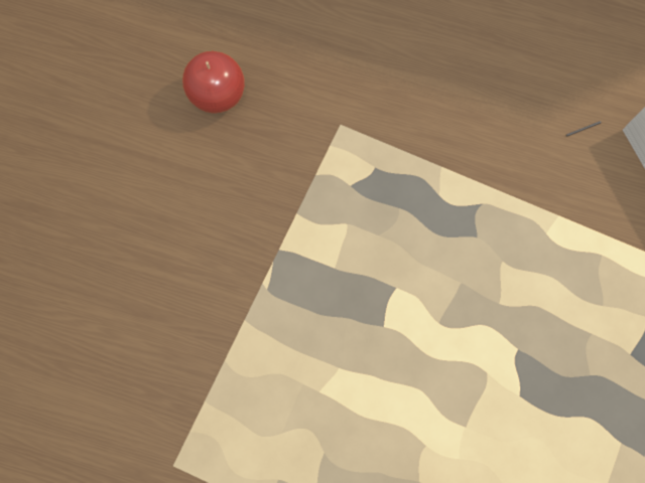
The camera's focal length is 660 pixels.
How far into the scene is the spot at pixel (235, 104), counting from the camera, in m? Answer in JSON.
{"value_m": 0.749}
Give the depth of the spot at pixel (364, 420) relative to the camera. (Unit: m) Answer in JSON.
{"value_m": 0.677}
How much distance lies between the spot at pixel (192, 97) and the spot at pixel (364, 420), point to point, in m? Answer in JSON.
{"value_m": 0.390}
